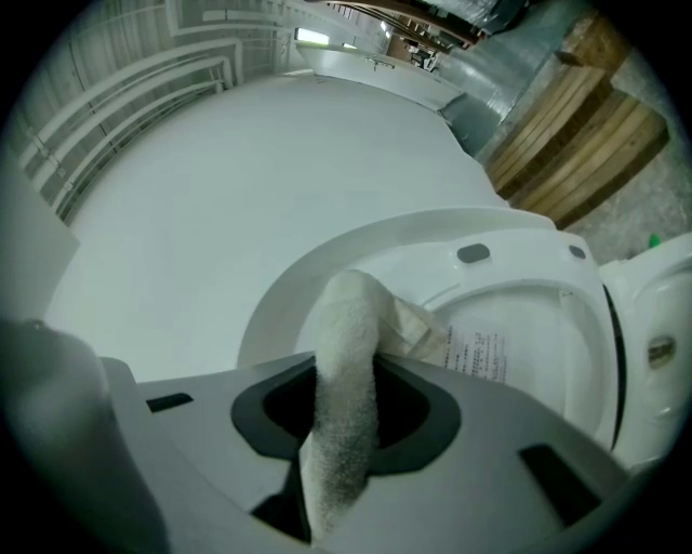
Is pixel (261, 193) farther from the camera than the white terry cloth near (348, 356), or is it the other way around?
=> Looks like pixel (261, 193).
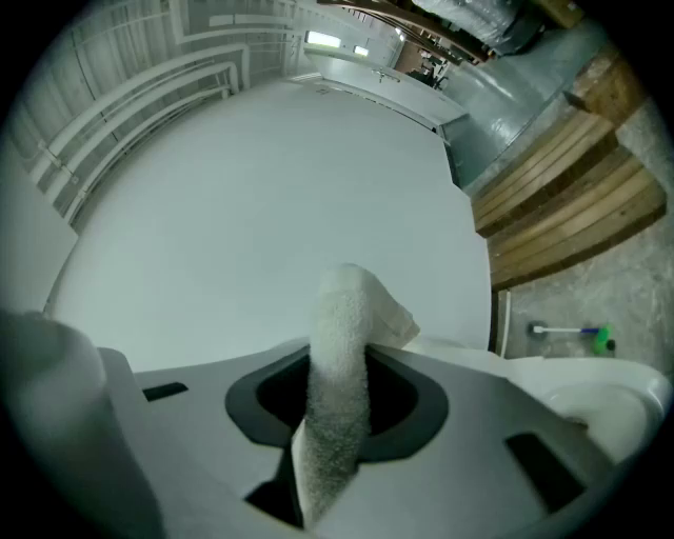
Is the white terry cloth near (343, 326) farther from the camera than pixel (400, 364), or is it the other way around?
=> Looks like the white terry cloth near (343, 326).
